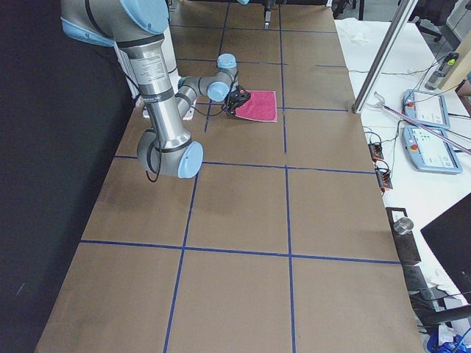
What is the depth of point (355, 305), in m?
0.909
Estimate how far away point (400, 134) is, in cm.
148.1
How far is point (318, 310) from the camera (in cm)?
90.1
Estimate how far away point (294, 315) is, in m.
0.892
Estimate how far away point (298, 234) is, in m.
1.053
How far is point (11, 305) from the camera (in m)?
0.843
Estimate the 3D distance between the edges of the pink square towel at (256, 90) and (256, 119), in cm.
20.8
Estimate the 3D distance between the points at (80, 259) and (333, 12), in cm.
228.4
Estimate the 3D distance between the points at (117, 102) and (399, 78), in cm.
176.1
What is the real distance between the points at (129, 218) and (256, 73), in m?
1.100
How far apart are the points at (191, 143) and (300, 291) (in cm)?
62.3
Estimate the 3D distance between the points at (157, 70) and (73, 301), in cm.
81.0
